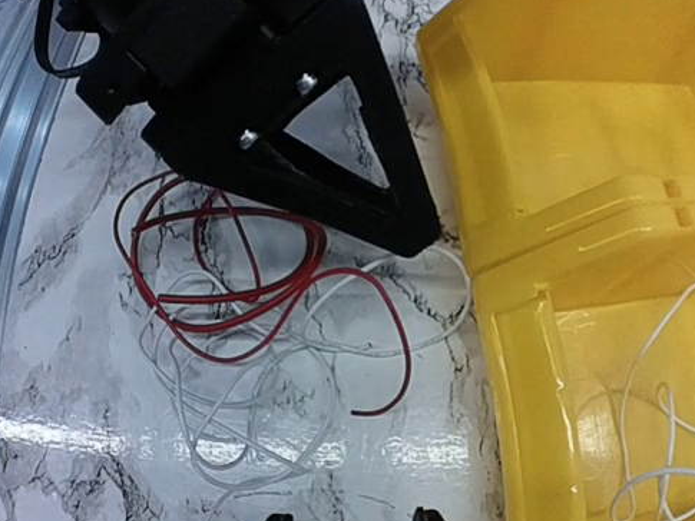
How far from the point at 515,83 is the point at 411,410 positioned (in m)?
0.167

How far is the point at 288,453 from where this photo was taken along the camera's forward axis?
0.178 metres

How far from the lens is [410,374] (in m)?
0.188

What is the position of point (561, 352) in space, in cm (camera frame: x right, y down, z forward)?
(6.7, 2.8, 14.3)

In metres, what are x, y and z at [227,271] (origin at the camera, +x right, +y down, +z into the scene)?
(-0.051, 0.004, 0.205)

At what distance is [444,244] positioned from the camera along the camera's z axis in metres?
0.206

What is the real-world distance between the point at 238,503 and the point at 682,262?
18.7 cm

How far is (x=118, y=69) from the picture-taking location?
0.103m

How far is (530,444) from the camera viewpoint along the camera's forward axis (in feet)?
0.465

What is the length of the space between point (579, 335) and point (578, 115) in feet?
0.374

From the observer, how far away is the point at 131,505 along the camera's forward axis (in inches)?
6.73

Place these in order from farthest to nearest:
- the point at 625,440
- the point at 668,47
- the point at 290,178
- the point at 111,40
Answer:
the point at 668,47, the point at 625,440, the point at 290,178, the point at 111,40

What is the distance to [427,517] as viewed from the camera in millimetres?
84

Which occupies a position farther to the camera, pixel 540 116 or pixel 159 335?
pixel 540 116

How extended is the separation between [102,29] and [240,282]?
0.114m

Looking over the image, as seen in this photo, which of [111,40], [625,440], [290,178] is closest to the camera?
[111,40]

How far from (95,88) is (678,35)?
0.255 m

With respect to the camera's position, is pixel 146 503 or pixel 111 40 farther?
pixel 146 503

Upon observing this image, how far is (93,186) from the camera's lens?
8.83 inches

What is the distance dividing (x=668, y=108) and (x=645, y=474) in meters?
0.192

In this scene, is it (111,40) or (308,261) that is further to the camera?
(308,261)

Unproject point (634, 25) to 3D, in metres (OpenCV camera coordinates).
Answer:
(0.137, -0.115, 0.192)

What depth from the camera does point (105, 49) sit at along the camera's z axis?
10.1 centimetres
